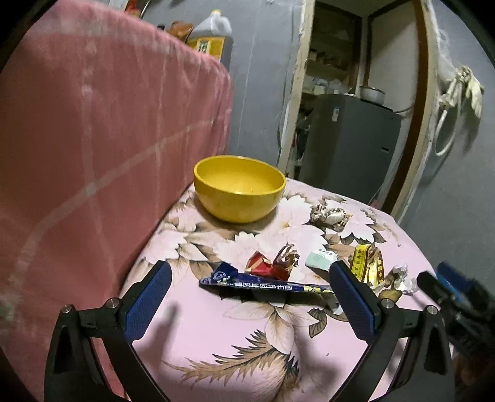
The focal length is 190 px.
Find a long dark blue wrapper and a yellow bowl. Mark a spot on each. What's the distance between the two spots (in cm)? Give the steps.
Long dark blue wrapper: at (225, 275), depth ≈ 16.0 cm
Yellow bowl: at (244, 197), depth ≈ 22.6 cm
Offset in the image plane ≈ 7.4 cm
Depth offset = 22.6 − 16.0 = 6.6 cm
Total distance = √(offset in the image plane² + depth offset²) = √(7.4² + 6.6²) = 9.9 cm
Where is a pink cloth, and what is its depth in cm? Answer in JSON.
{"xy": [110, 110], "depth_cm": 9.1}
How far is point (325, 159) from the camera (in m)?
1.118
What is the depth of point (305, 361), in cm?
11.4
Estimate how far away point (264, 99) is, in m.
0.587
